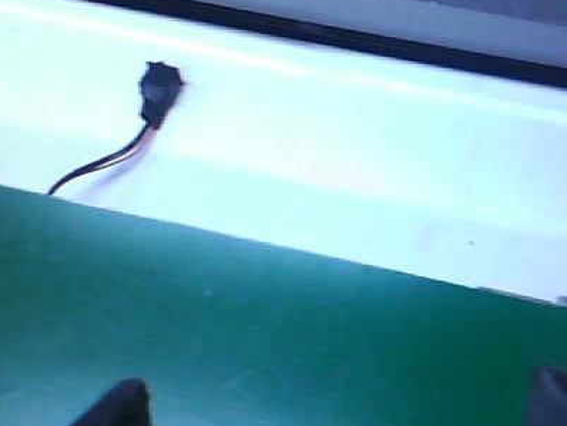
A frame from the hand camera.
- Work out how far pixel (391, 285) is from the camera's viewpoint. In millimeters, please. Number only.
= 284
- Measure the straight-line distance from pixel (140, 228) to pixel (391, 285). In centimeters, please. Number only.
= 11.1
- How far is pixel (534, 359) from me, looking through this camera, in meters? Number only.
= 0.263
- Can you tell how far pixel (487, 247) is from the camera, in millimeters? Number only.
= 361
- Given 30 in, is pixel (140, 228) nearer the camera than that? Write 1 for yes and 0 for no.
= 1
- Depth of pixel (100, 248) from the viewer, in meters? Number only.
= 0.305
